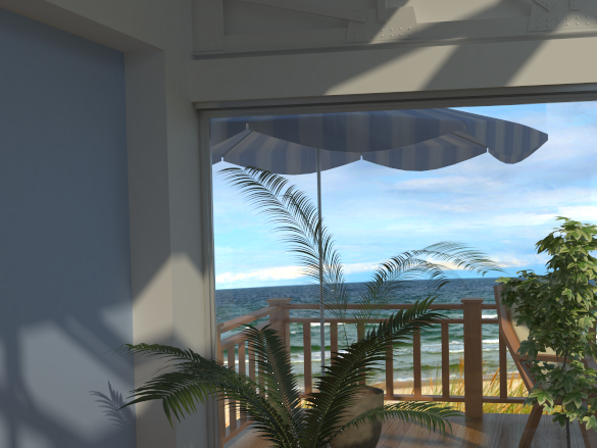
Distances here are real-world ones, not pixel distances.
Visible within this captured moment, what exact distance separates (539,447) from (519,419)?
0.16m

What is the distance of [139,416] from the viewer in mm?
4272

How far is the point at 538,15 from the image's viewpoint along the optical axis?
13.4 ft

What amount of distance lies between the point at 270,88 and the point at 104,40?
83 cm

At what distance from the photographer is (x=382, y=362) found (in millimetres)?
4390

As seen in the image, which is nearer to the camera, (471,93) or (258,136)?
(471,93)

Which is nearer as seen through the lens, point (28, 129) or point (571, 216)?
point (28, 129)

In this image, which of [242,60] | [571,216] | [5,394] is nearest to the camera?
[5,394]

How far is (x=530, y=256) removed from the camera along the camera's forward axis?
420 cm

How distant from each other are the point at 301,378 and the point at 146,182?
123 cm

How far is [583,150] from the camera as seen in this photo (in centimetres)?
413

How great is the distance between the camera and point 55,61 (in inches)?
144

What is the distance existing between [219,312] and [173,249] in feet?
1.71

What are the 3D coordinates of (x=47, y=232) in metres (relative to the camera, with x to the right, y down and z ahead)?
(-0.97, 0.03, 3.57)

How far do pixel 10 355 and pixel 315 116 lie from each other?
1.89 metres

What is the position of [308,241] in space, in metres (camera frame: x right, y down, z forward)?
(0.05, 0.09, 4.48)

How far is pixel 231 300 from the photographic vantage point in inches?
181

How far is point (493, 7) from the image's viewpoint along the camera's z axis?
13.8ft

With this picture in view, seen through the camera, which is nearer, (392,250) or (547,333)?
(547,333)

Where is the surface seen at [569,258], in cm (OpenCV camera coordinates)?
(110, 14, 361)

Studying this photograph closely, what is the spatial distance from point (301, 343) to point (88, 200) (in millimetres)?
1289

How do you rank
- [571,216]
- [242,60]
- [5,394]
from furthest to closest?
[242,60]
[571,216]
[5,394]

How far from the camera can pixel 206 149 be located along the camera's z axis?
4595 millimetres
